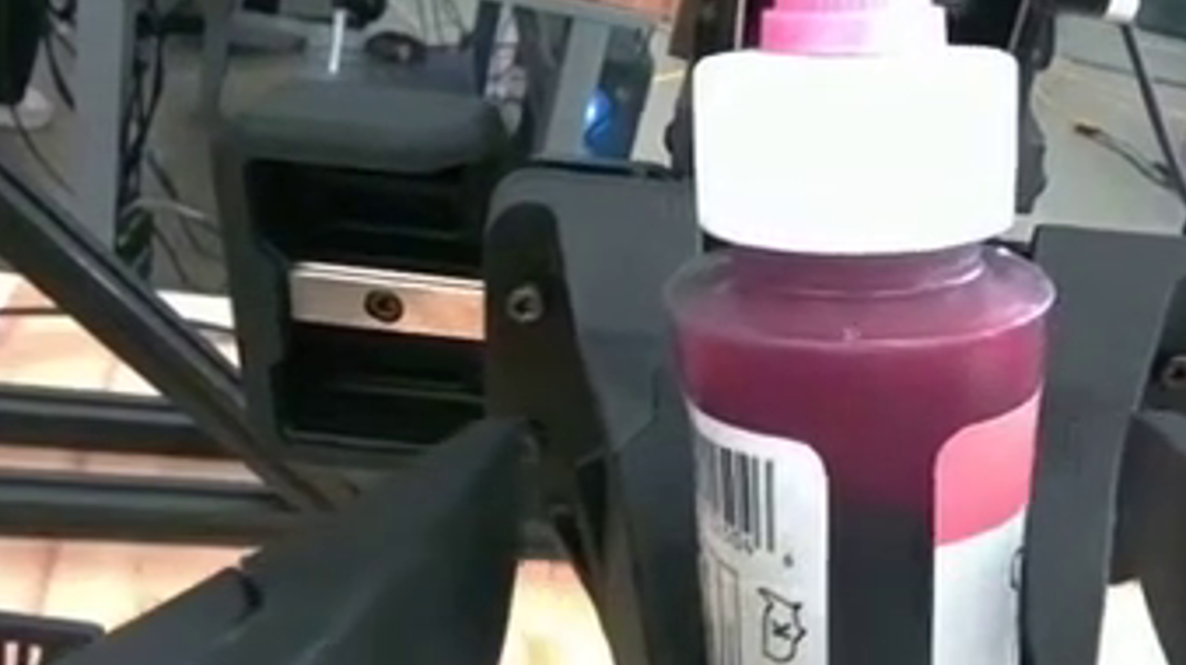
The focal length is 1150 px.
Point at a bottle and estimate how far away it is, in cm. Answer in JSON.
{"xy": [862, 316], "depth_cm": 9.1}
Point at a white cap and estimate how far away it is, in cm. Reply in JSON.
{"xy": [855, 148], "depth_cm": 8.9}
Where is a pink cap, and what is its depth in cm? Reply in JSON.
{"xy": [855, 1], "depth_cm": 9.1}
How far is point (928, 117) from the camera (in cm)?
8.9
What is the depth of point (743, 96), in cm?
9.1
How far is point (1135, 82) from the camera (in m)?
4.968
